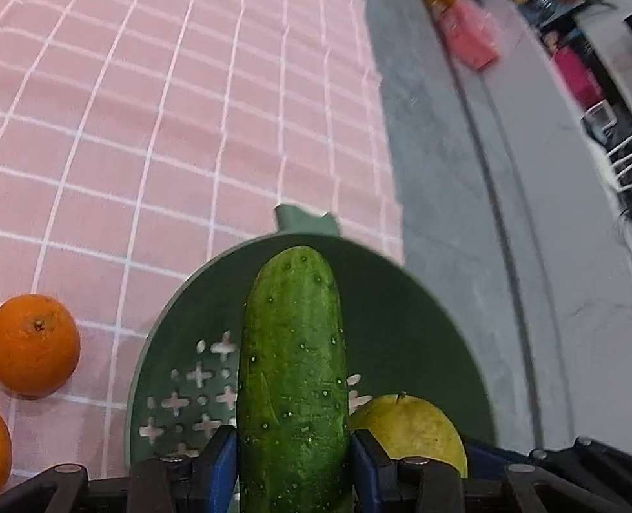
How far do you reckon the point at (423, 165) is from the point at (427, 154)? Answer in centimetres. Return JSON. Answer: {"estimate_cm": 5.6}
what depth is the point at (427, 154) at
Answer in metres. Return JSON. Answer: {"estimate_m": 1.303}
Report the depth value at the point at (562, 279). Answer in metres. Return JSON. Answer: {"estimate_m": 1.376}
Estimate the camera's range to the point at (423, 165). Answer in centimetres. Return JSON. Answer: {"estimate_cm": 126.8}
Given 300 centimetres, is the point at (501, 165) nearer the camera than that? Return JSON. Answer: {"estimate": true}
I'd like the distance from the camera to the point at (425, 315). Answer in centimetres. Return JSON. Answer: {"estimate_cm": 23.9}
